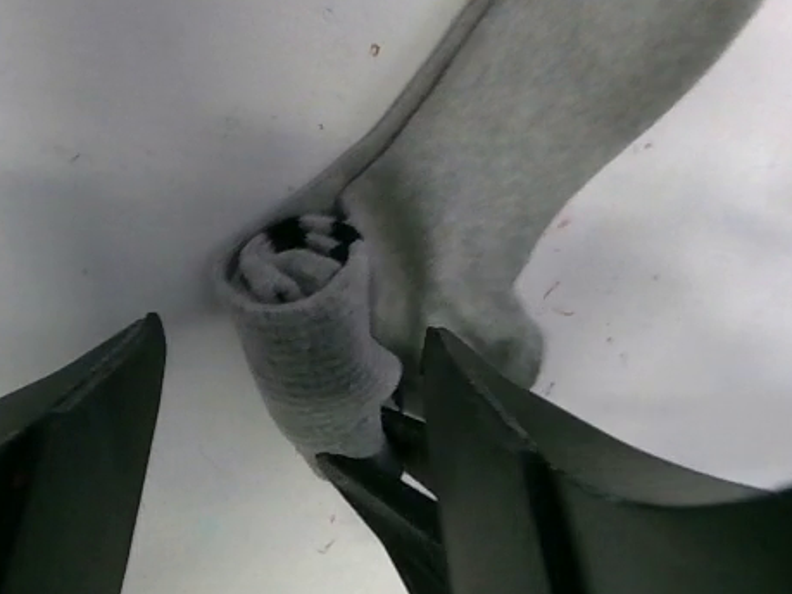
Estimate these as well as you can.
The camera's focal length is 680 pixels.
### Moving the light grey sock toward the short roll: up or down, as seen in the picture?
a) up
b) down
b

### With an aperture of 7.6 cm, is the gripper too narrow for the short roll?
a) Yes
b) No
b

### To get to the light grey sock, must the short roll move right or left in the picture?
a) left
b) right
b

